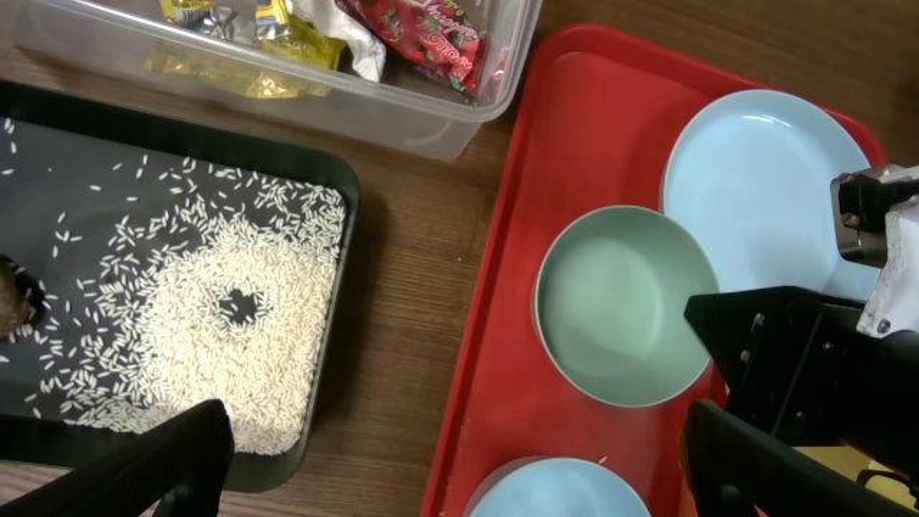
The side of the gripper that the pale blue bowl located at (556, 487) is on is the right.
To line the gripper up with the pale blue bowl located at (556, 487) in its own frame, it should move 62 millimetres right and 187 millimetres down.
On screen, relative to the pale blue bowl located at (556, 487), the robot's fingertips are higher.
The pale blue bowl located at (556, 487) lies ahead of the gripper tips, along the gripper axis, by 130 millimetres.
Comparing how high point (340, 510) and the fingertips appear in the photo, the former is lower.
